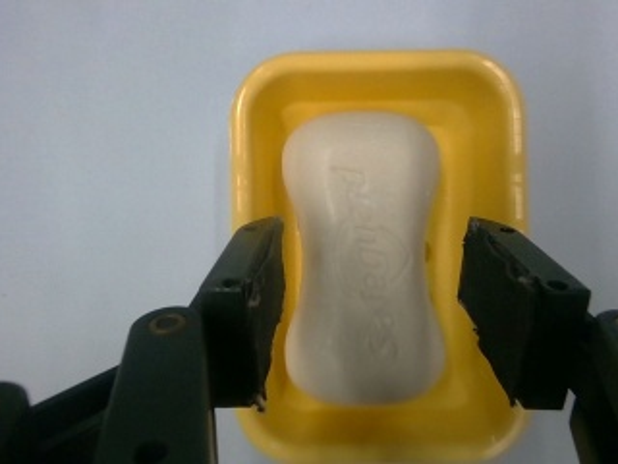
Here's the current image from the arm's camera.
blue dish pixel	Not in frame
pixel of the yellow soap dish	column 252, row 124
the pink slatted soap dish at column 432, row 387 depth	Not in the image
